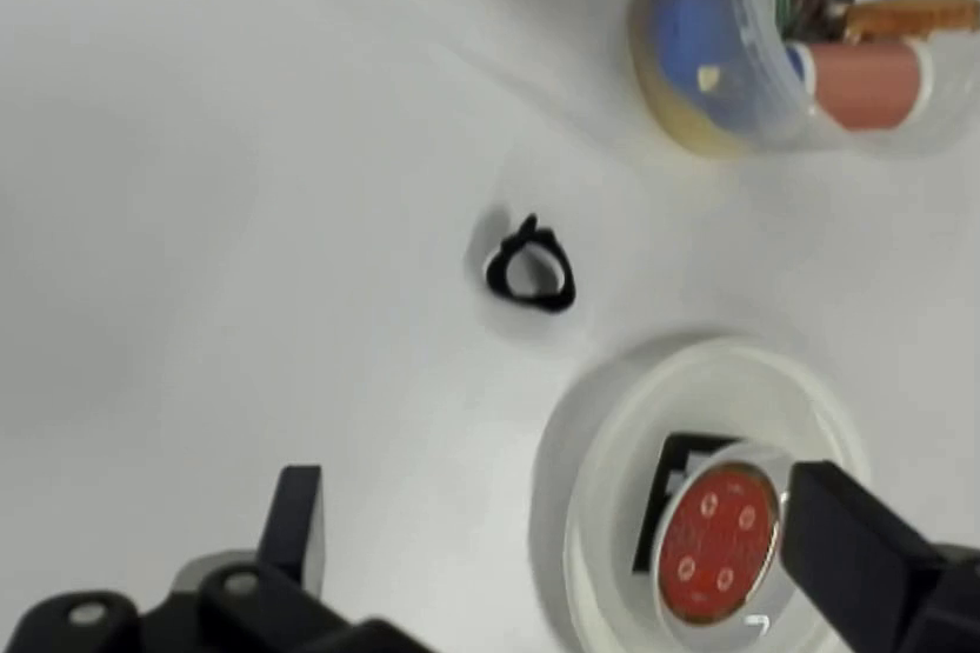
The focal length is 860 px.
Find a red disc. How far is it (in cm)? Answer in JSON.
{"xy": [717, 539], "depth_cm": 31.8}
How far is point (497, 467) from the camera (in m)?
0.31
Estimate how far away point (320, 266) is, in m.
0.28
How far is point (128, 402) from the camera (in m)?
0.26
